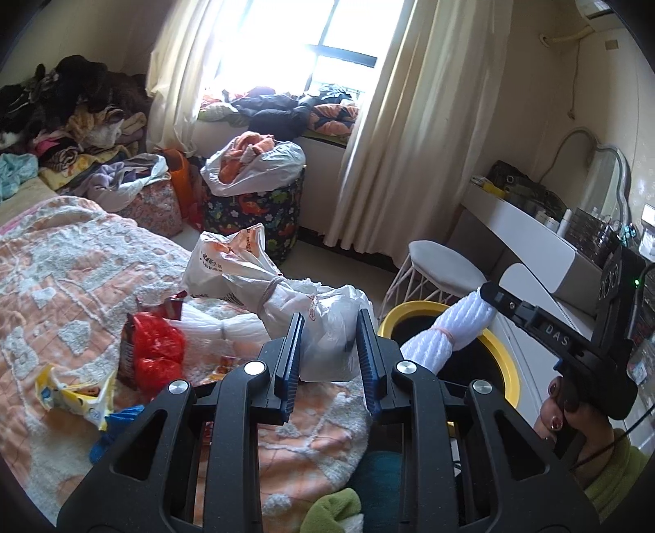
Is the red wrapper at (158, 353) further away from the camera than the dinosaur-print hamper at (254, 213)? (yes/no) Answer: No
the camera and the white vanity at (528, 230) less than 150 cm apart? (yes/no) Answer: Yes
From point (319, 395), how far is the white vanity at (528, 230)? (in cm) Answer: 81.1 cm
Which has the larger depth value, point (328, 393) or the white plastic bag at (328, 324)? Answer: Point (328, 393)
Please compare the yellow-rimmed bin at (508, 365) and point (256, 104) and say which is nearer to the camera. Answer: The yellow-rimmed bin at (508, 365)
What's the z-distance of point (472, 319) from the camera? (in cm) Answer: 19.6 cm
